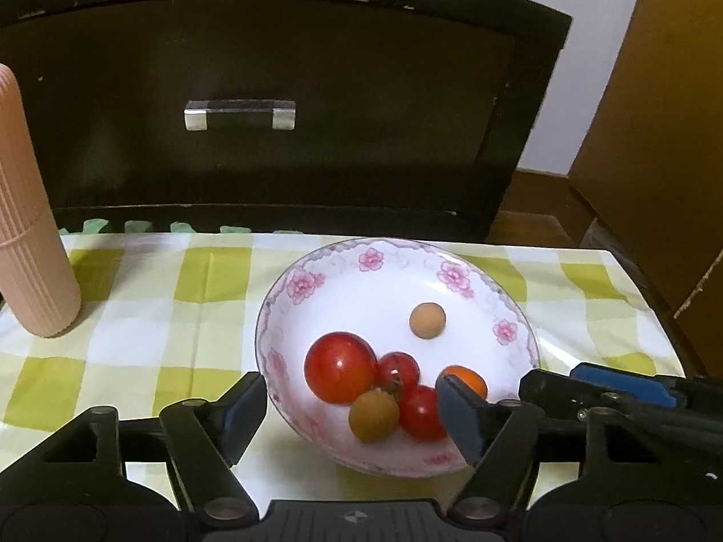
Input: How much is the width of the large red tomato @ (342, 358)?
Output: 1.6 inches.
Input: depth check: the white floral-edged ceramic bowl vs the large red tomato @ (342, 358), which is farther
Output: The white floral-edged ceramic bowl.
